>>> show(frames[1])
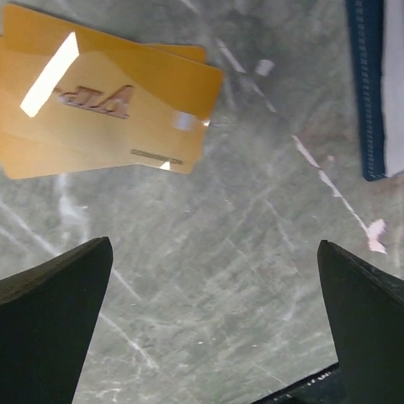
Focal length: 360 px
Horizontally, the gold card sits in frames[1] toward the left.
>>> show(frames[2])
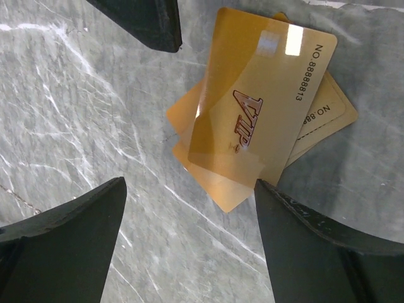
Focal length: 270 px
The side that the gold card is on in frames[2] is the right.
